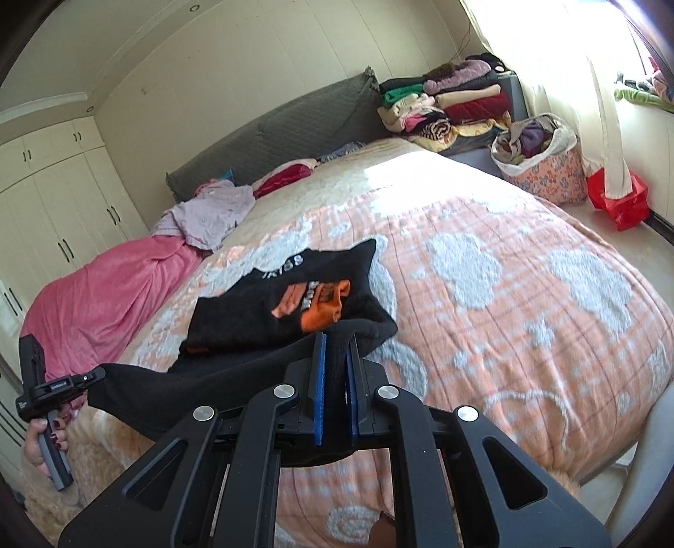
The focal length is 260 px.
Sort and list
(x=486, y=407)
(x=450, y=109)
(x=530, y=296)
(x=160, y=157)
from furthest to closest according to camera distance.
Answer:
(x=160, y=157)
(x=450, y=109)
(x=530, y=296)
(x=486, y=407)

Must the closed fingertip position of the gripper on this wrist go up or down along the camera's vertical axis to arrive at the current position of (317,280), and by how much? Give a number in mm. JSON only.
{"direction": "up", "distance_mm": 31}

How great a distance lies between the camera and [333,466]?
188 millimetres

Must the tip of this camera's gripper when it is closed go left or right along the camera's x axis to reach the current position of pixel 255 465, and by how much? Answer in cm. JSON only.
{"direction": "left", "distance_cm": 1.9}

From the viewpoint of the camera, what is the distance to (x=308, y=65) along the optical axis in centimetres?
175.6

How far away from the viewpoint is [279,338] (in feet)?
1.087

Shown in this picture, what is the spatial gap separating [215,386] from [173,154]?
2.825 m

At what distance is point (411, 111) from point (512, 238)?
150.9 cm

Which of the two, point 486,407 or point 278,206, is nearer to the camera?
point 486,407

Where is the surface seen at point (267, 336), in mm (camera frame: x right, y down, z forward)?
(-92, 82, 340)

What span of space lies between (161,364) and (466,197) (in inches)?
28.49

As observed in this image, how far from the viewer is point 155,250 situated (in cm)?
82.8

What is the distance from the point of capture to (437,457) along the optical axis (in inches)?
1.82

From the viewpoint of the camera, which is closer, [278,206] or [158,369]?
[158,369]

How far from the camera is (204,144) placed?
6.783 feet

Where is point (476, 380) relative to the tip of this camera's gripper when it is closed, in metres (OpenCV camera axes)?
(0.124, 0.055, 0.062)

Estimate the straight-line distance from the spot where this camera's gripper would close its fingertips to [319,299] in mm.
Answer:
237

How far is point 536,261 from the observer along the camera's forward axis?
0.259m

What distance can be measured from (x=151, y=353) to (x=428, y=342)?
1.983 ft

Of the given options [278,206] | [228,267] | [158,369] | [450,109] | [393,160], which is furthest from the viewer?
[450,109]

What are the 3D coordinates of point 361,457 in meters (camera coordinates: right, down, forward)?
(0.023, 0.159, 0.186)

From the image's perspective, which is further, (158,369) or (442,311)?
(158,369)

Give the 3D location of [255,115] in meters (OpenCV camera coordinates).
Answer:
(-0.744, -1.492, 1.983)

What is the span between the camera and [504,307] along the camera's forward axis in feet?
0.786

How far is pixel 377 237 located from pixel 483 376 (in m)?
0.344

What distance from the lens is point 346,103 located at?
69.83 inches

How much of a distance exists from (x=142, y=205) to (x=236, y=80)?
1.763m
